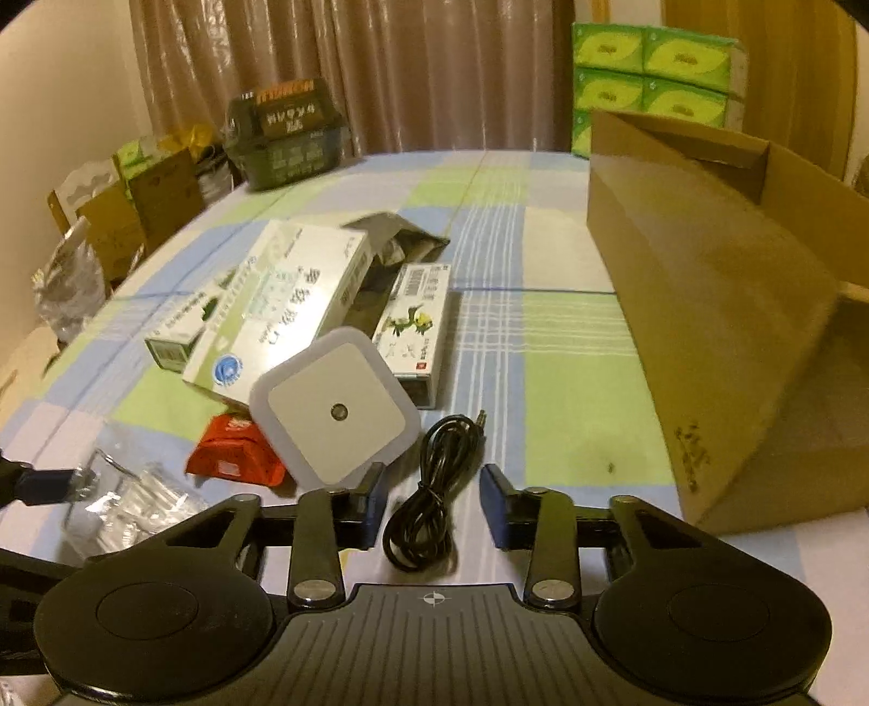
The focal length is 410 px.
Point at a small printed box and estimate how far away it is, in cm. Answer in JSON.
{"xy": [419, 321], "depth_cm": 24.3}
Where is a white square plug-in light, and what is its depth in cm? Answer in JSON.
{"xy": [337, 413], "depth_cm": 17.3}
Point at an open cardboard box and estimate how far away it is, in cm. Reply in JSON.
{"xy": [706, 304], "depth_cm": 13.8}
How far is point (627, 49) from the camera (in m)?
0.39
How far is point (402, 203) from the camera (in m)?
0.47
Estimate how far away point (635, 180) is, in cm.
21.0
